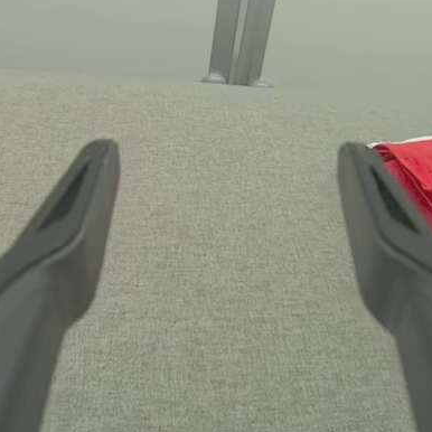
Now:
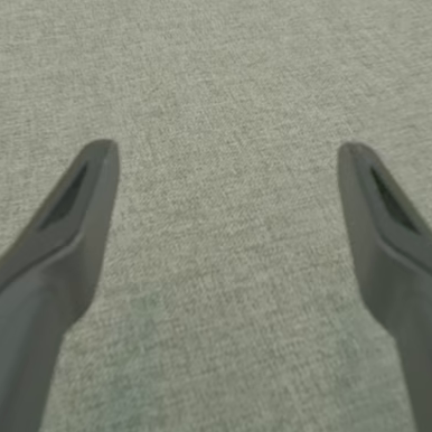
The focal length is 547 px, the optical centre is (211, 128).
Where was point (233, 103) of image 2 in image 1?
[299, 231]
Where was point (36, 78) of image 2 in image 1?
[183, 192]
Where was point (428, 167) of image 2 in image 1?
hidden
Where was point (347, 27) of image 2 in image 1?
hidden
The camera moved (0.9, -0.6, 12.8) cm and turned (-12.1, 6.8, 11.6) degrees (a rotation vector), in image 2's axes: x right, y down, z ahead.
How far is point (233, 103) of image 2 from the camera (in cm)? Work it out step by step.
Same point in image 1: (299, 231)
Lens distortion: small
With the camera's turn undone = (299, 231) rotated by (12.1, -6.8, -11.6) degrees = (240, 102)
Parallax in x = 240 − 233 = 7 px, too small to triangulate
Depth ≈ 18.9 cm
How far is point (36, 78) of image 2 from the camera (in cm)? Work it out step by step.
Same point in image 1: (183, 192)
Lens distortion: small
With the camera's turn undone = (183, 192) rotated by (12.1, -6.8, -11.6) degrees = (120, 88)
Parallax in x = 120 − 36 = 84 px
Pixels from centre = 120 − 211 = -91 px
Depth = (focal length × move right − pixels from centre × move ahead) ÷ parallax = (547 × 0.9 − (-91) × 12.8) ÷ 84 = (492.3 − (-1164.8)) ÷ 84 = 1657.1 ÷ 84 = 19.7 cm
